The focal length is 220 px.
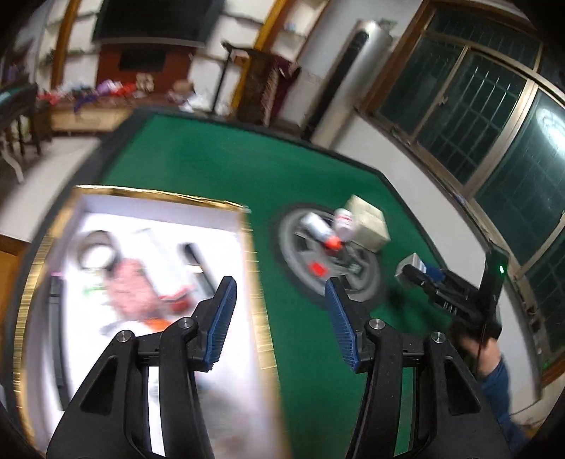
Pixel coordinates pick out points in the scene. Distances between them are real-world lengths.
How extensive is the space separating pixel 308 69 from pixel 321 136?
2.394 feet

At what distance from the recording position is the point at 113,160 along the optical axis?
0.919 feet

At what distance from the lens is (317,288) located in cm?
28.5

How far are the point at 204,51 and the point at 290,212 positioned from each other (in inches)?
79.66

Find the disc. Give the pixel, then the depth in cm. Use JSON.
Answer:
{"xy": [300, 254], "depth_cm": 31.4}

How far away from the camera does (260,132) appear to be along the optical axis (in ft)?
1.851

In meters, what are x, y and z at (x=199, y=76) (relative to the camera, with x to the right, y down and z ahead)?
(-0.749, -1.454, 1.569)

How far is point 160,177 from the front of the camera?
1.002 feet

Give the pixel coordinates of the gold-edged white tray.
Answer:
(254,282)

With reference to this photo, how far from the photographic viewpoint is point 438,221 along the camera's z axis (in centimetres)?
111.6

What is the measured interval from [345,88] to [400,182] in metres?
0.959

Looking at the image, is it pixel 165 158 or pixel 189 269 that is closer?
pixel 189 269

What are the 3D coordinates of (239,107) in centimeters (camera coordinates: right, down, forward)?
(-21.2, -65.0, 100.2)

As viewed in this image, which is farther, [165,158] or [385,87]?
[385,87]

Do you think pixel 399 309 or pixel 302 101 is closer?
pixel 399 309

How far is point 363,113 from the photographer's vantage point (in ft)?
5.794

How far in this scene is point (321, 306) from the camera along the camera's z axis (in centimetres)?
26.8

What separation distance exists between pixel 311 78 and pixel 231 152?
76.93 inches

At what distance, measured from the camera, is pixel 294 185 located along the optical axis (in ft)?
1.459
